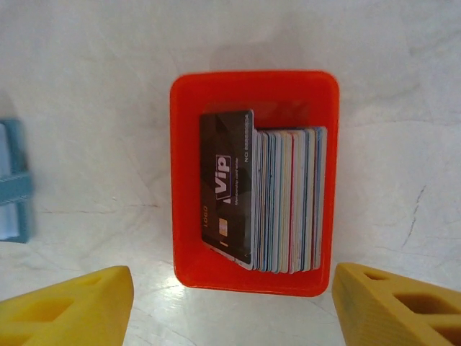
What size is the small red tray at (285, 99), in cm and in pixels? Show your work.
Physical size ≈ 13.0 cm
Opposite edges: (254, 71), (254, 292)
Apparent size = 292 - 71 = 221 px
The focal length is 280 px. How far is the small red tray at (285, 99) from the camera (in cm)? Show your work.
Depth = focal length × physical size / apparent size = 280 × 13.0 / 221 = 16.5 cm
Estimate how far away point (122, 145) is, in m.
0.218
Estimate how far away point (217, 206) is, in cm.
18.8
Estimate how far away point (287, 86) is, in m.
0.154
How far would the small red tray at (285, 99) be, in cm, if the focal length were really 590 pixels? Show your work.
Depth = focal length × physical size / apparent size = 590 × 13.0 / 221 = 34.7 cm
